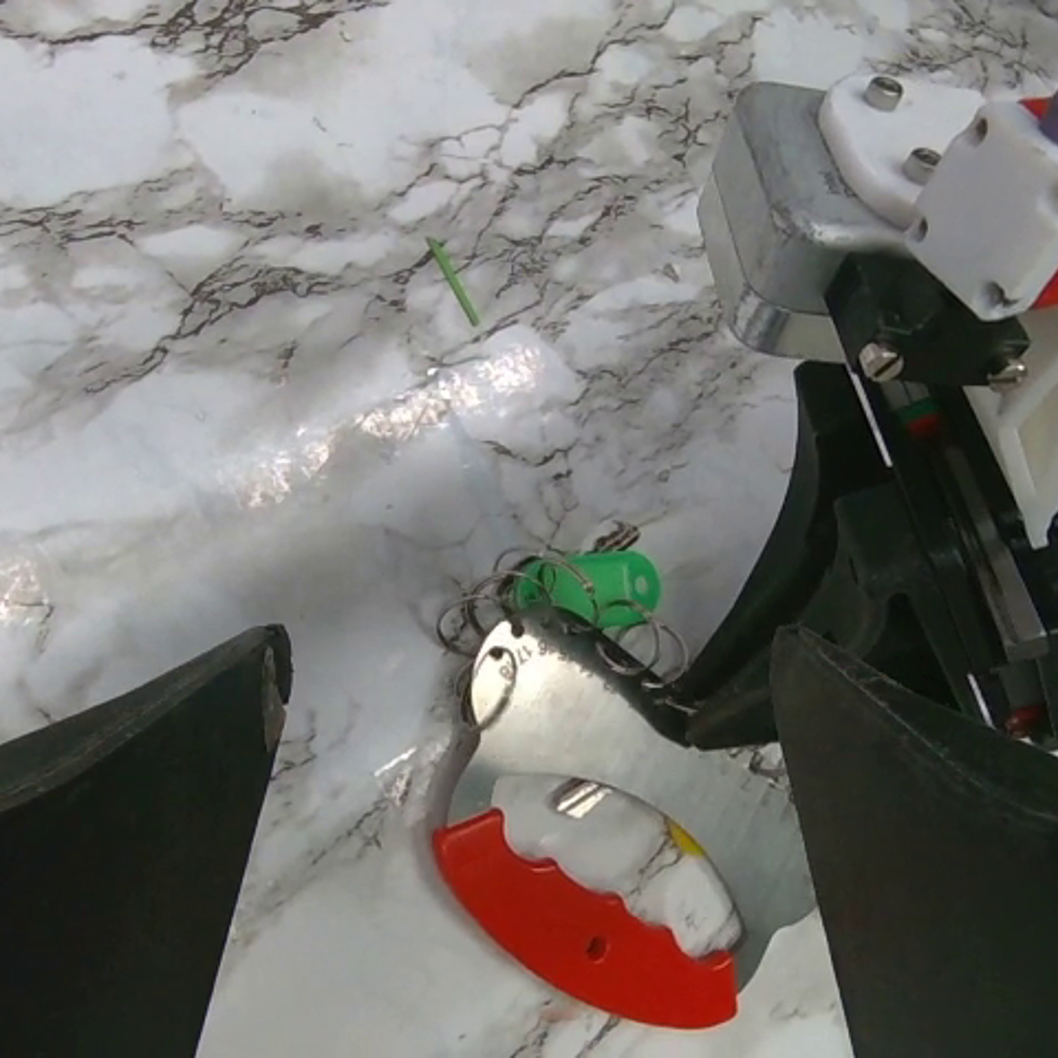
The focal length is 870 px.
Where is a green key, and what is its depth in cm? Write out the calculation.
Pixel: (624, 578)
Opposite edges: (587, 554), (587, 618)
Span in the image = 618 - 554 = 64 px
Actual span ~ 1.9 cm
Depth = focal length * actual span / span in the image = 870 * 1.9 / 64 = 25.8 cm
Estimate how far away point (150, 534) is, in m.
0.205
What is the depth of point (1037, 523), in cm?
14.5
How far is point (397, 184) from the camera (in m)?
0.245
